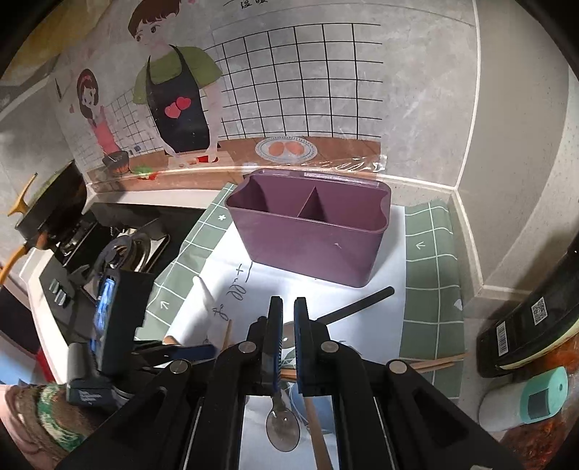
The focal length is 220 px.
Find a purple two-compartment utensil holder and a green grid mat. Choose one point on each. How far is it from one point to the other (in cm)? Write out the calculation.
Purple two-compartment utensil holder: pixel (308, 231), depth ~ 23.4 cm
Green grid mat: pixel (431, 271), depth ~ 26.0 cm
Offset in the image plane ~ 18.3 cm
Depth offset = 26.0 - 23.4 = 2.6 cm
Distance = sqrt(offset in the image plane**2 + depth offset**2) = sqrt(18.3**2 + 2.6**2) = 18.5 cm
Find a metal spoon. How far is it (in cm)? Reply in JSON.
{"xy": [282, 427], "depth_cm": 17.5}
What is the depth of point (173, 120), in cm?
38.3
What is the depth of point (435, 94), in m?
0.208
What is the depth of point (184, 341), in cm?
25.8
